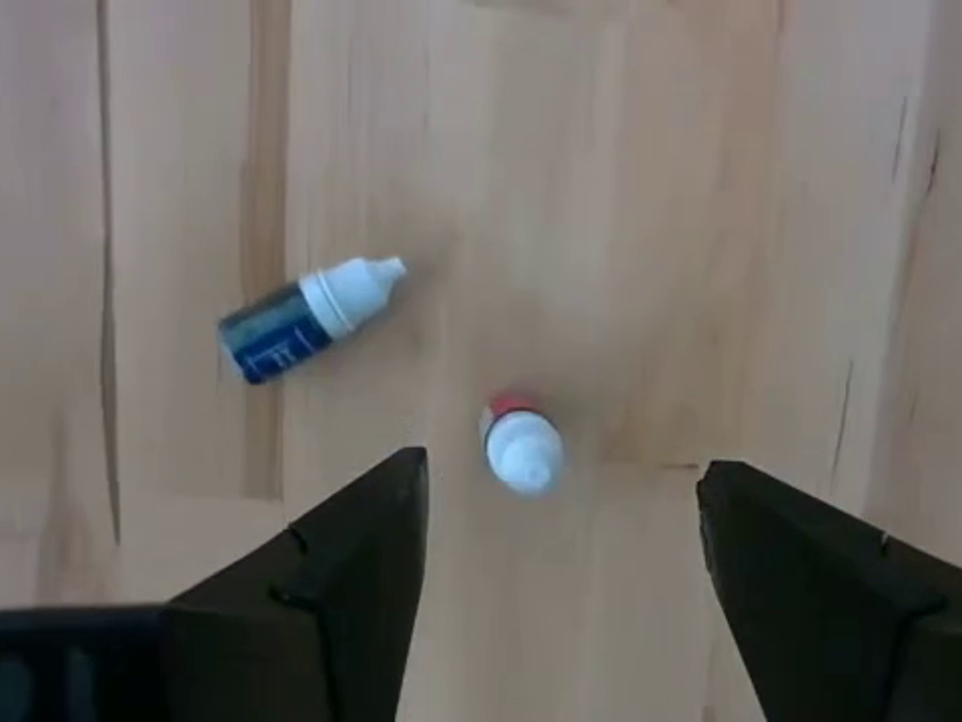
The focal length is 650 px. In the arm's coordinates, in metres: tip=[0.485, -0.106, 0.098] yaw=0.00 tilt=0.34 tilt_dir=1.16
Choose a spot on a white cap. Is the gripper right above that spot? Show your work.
White cap: at (522, 450)
Spot straight below the gripper: (533, 443)
Error right in the image ≈ -0.002 m
Error up in the image ≈ -0.002 m
Image right, in the arm's axes = (cos(yaw), sin(yaw)) = (cos(0.00), sin(0.00)) = (1.000, 0.000)
Image up, in the arm's axes = (-sin(yaw), cos(yaw)) = (0.000, 1.000)
Move = error right × image right + error up × image up = -0.002 × (1.000, 0.000) + (-0.002) × (0.000, 1.000) = (-0.002, -0.002) m
Target = tip + move = (0.485, -0.106) + (-0.002, -0.002) = (0.483, -0.108) m
Length of the move = √((-0.002)² + (-0.002)²) = 0.003 m
Lined up (within 0.02 m)? 0.003 < 0.02, so yes
